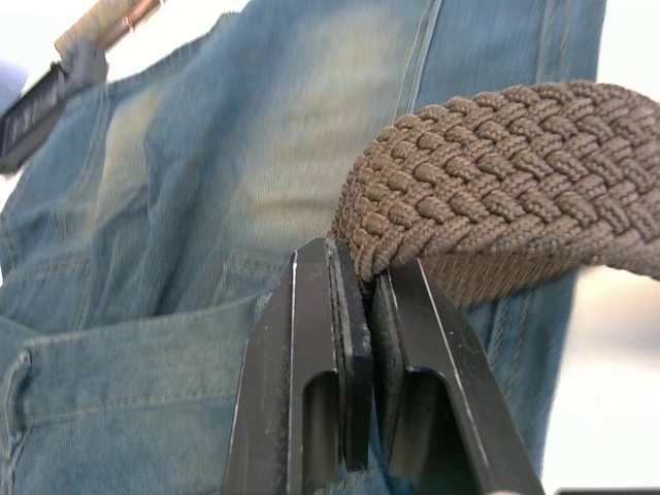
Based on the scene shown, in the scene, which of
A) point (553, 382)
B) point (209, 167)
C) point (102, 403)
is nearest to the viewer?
point (553, 382)

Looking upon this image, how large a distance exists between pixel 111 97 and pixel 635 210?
45.6cm

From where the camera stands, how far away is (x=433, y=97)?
0.20m

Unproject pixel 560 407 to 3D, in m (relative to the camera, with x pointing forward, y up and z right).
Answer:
(0.113, -0.047, 0.066)

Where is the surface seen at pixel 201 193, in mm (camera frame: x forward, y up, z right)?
(241, 30, -75)

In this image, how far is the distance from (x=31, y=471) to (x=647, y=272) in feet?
0.81

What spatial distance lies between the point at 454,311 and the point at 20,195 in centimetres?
47.0

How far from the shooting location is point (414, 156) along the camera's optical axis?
8.0cm

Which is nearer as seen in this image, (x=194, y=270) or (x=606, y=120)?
(x=606, y=120)

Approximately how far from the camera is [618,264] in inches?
2.58

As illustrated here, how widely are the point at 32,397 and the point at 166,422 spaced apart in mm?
88

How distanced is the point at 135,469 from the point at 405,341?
0.520 feet

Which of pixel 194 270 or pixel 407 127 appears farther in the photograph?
pixel 194 270

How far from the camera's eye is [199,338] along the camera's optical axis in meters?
0.18

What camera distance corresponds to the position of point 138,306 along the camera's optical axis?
0.718 ft

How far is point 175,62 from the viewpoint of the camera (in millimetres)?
350

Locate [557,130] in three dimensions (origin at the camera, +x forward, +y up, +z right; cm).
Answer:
(7.5, 2.1, 4.3)

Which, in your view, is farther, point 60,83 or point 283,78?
point 60,83

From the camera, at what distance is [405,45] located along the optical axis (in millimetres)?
222

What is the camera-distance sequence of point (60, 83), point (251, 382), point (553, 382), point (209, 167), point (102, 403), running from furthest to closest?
point (60, 83), point (209, 167), point (102, 403), point (553, 382), point (251, 382)

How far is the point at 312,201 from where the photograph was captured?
0.20 meters

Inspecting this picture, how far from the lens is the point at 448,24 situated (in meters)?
0.21

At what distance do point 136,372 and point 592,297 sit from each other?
18.1 centimetres
